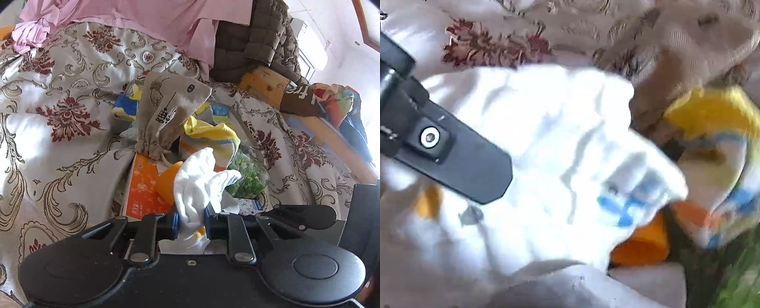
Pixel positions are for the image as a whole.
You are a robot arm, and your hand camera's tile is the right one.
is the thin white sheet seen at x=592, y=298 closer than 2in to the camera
No.
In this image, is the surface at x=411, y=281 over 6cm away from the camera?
Yes.
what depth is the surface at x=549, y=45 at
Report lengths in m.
0.505m.
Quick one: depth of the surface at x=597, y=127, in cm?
13.6cm.
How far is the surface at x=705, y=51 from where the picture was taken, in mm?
229mm.
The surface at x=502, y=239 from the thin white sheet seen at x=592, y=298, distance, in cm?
4.0cm.
